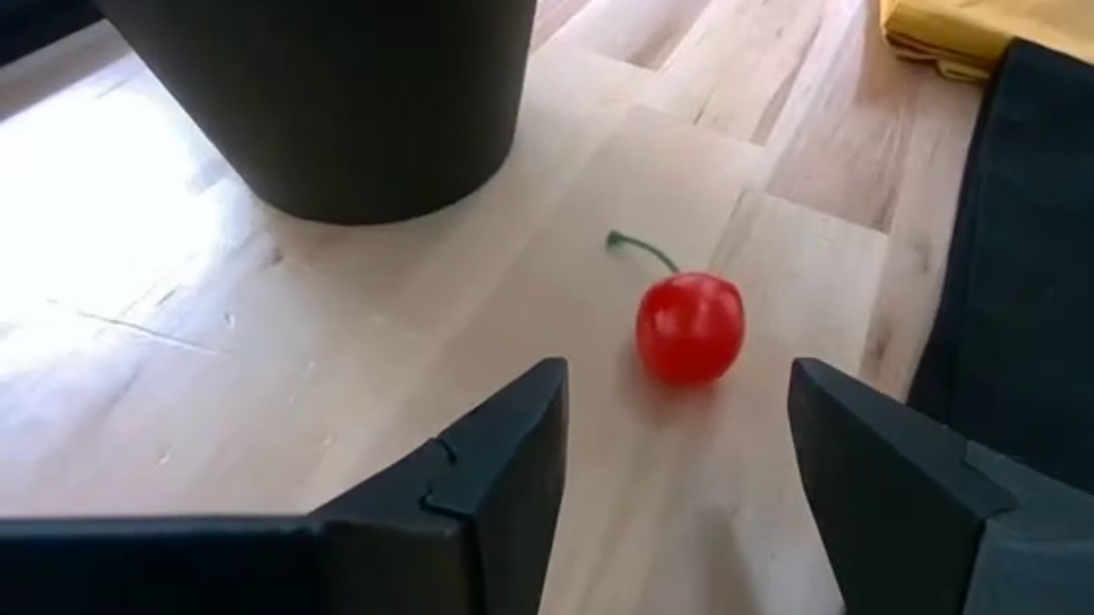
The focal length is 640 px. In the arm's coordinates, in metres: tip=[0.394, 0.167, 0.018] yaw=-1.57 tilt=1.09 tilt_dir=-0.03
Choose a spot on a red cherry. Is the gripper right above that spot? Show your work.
Red cherry: at (692, 317)
Spot straight below the gripper: (672, 469)
Error right in the image ≈ 0.003 m
Error up in the image ≈ 0.024 m
Image right, in the arm's axes = (cos(yaw), sin(yaw)) = (cos(-1.57), sin(-1.57)) = (0.001, -1.000)
Image up, in the arm's axes = (-sin(yaw), cos(yaw)) = (1.000, 0.001)
Move = error right · image right + error up · image up = 0.003 · (0.001, -1.000) + 0.024 · (1.000, 0.001) = (0.024, -0.003) m
Goal = tip + move = (0.394, 0.167) + (0.024, -0.003) = (0.418, 0.164) m
Length of the move = √(0.024² + (-0.003)²) = 0.024 m
Lined up (within 0.02 m)? 0.024 ≥ 0.02, so no
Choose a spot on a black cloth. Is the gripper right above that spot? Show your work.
Black cloth: at (1089, 370)
Spot straight below the gripper: (672, 469)
Error right in the image ≈ 0.098 m
Error up in the image ≈ 0.024 m
Image right, in the arm's axes = (cos(yaw), sin(yaw)) = (cos(-1.57), sin(-1.57)) = (0.001, -1.000)
Image up, in the arm's axes = (-sin(yaw), cos(yaw)) = (1.000, 0.001)
Move = error right · image right + error up · image up = 0.098 · (0.001, -1.000) + 0.024 · (1.000, 0.001) = (0.024, -0.098) m
Goal = tip + move = (0.394, 0.167) + (0.024, -0.098) = (0.418, 0.069) m
Length of the move = √(0.024² + (-0.098)²) = 0.101 m
Lined up (within 0.02 m)? 0.101 ≥ 0.02, so no
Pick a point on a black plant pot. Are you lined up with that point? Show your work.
Black plant pot: at (328, 36)
Spot straight below the gripper: (672, 469)
Error right in the image ≈ -0.069 m
Error up in the image ≈ 0.052 m
Image right, in the arm's axes = (cos(yaw), sin(yaw)) = (cos(-1.57), sin(-1.57)) = (0.001, -1.000)
Image up, in the arm's axes = (-sin(yaw), cos(yaw)) = (1.000, 0.001)
Move = error right · image right + error up · image up = -0.069 · (0.001, -1.000) + 0.052 · (1.000, 0.001) = (0.052, 0.069) m
Goal = tip + move = (0.394, 0.167) + (0.052, 0.069) = (0.446, 0.236) m
Length of the move = √(0.052² + 0.069²) = 0.086 m
Lined up (within 0.02 m)? 0.086 ≥ 0.02, so no
